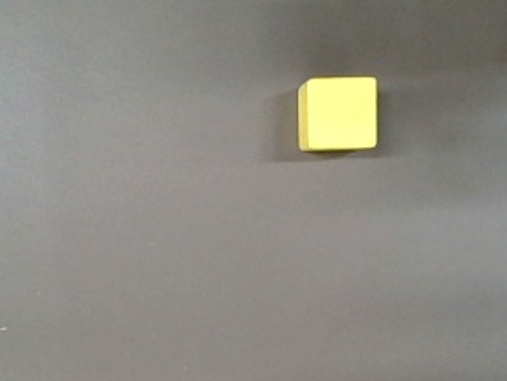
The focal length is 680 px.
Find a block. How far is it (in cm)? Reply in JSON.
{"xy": [337, 115], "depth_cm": 48.3}
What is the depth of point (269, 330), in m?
0.560
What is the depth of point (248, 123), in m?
0.535
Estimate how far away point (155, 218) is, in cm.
54.7
